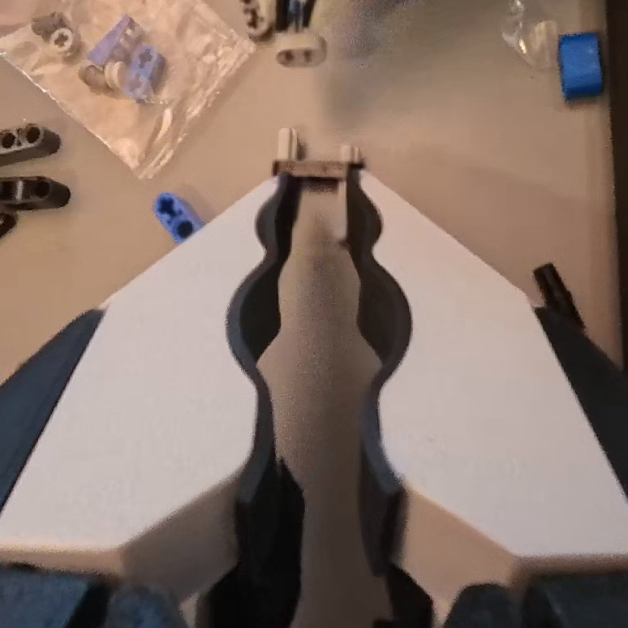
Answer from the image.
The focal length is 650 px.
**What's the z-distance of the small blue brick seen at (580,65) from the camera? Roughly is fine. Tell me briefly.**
0.14 m.

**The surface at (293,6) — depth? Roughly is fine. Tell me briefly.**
Maybe 0.14 m.

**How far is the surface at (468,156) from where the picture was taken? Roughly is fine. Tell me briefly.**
Roughly 0.15 m from the viewpoint.

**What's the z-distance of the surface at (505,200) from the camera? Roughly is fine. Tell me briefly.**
0.15 m, roughly.

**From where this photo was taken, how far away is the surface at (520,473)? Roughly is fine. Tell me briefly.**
I'd estimate 0.07 m.

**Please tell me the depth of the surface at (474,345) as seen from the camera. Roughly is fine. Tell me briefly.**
It's roughly 0.09 m from the lens.

